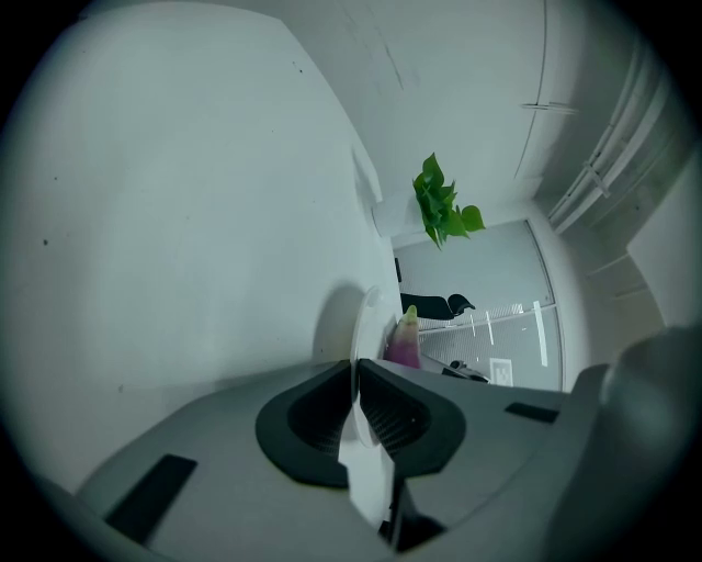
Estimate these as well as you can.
Question: So is the eggplant at pixel (405,344) further from the camera than 10cm, would you say? Write 1 for yes and 0 for no.
Answer: 1

Question: The spot at (330,346) is how far from the camera? Answer in centimeters. Tell me briefly.
Answer: Somewhere near 12.1cm.

Question: Answer this for the image: the spot at (436,166) closer to the camera than the spot at (333,428)? Write 1 for yes and 0 for no.
Answer: 0

Question: How far is the spot at (260,283) from me, looking through this camera? Answer in centimeters. Tell me briefly.
Answer: The camera is 7.7cm from the spot at (260,283).

